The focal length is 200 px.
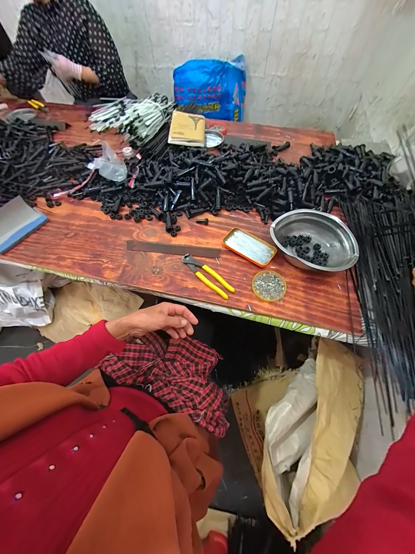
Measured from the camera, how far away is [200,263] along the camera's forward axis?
1.832 ft

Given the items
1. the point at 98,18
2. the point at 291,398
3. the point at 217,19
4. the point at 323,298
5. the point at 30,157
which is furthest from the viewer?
the point at 217,19

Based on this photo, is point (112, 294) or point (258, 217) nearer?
point (258, 217)

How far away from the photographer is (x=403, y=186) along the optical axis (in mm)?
626

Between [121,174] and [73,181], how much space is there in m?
0.194

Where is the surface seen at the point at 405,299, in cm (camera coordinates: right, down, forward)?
(46.6, 5.3, 47.4)

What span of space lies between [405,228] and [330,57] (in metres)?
1.430

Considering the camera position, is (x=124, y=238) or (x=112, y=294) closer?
(x=124, y=238)

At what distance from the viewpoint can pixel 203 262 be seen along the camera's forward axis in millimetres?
567

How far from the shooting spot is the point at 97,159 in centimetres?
70.9

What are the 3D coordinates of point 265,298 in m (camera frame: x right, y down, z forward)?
(0.146, 0.053, 0.508)

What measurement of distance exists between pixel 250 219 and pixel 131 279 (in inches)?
15.91

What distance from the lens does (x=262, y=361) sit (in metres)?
1.099

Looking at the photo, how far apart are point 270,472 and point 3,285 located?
116.4 cm

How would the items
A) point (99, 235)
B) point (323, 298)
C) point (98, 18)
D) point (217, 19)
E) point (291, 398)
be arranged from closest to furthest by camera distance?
point (323, 298) → point (291, 398) → point (99, 235) → point (98, 18) → point (217, 19)

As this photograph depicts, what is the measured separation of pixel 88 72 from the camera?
44.70 inches

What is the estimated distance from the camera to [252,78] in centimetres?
143.5

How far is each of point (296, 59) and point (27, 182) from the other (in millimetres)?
1695

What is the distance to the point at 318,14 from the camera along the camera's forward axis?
112.0 centimetres

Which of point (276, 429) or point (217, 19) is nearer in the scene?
point (276, 429)

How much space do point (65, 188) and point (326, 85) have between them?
1768 millimetres

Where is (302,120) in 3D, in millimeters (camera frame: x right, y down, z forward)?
(751, -1232, 1589)

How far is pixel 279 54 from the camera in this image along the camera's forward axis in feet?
4.151
